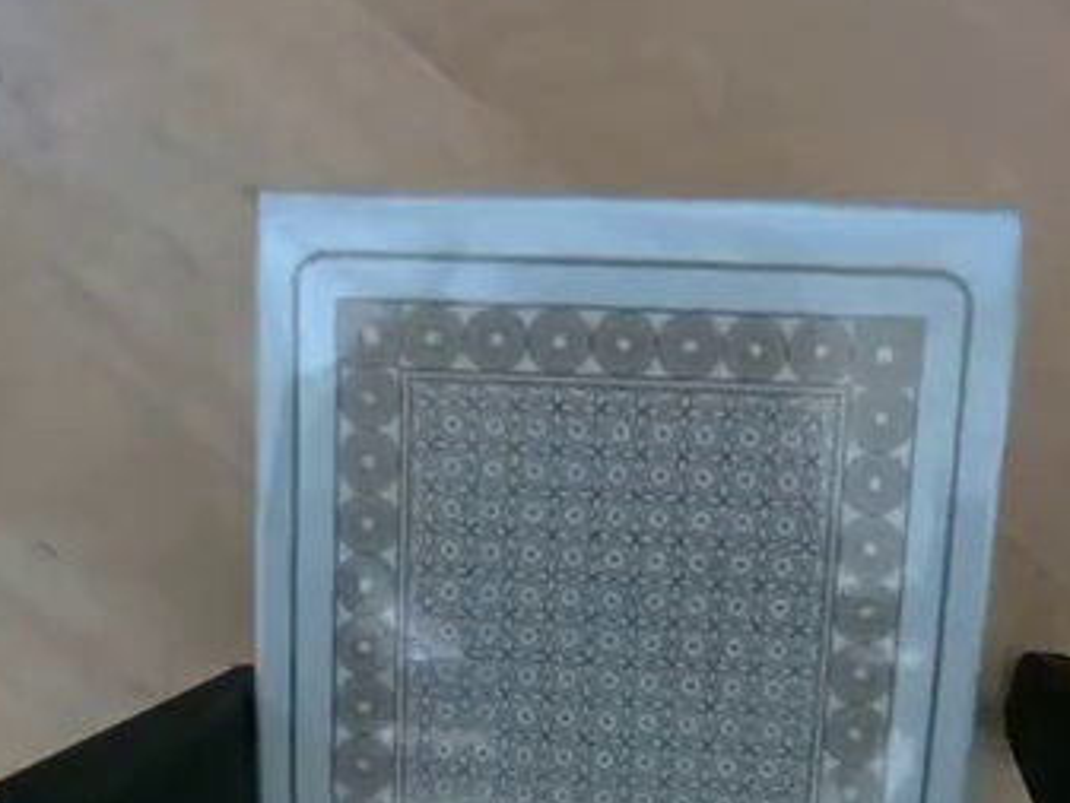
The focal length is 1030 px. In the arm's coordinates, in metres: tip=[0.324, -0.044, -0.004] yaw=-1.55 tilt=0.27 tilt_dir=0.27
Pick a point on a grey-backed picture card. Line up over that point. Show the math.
Grey-backed picture card: pixel (636, 420)
Spot straight below the gripper: (642, 691)
Gap right in the image ~ 0.000 m
Gap up in the image ~ 0.028 m
Image right, in the arm's axes = (cos(yaw), sin(yaw)) = (cos(-1.55), sin(-1.55)) = (0.021, -1.000)
Image up, in the arm's axes = (-sin(yaw), cos(yaw)) = (1.000, 0.021)
Move = gap right * image right + gap up * image up = 0.000 * (0.021, -1.000) + 0.028 * (1.000, 0.021) = (0.028, 0.001) m
Goal = tip + move = (0.324, -0.044) + (0.028, 0.001) = (0.352, -0.043) m
Length of the move = sqrt(0.028**2 + 0.001**2) = 0.028 m
Lined up before moving (within 0.02 m)? 0.028 >= 0.02, so no
